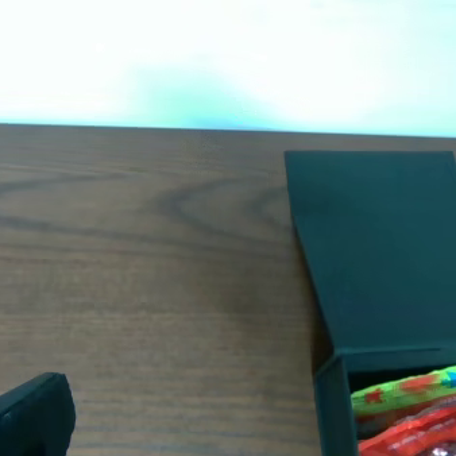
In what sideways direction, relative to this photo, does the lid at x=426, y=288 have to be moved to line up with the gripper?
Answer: left
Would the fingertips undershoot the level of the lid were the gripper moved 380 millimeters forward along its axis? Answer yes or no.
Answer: no
